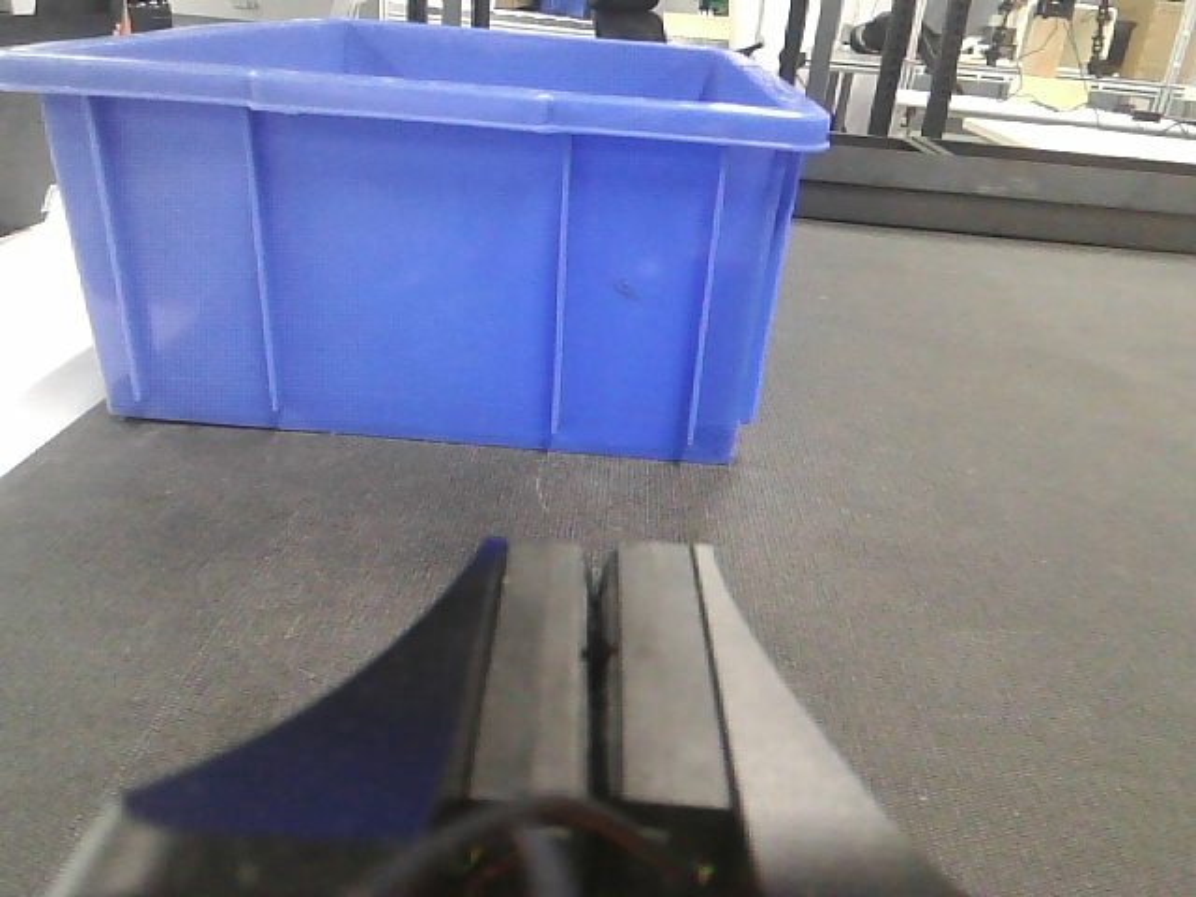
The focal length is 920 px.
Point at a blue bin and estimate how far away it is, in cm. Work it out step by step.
Pixel: (430, 279)
Opposite edges: (63, 204), (781, 260)
Apparent size = sqrt((781 - 63)**2 + (260 - 204)**2) = 720 px
True size ~ 32.1 cm
Depth = focal length * true size / apparent size = 920 * 32.1 / 720 = 41.0 cm
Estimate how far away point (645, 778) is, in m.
0.077
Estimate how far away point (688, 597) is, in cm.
10.5
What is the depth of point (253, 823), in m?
0.063
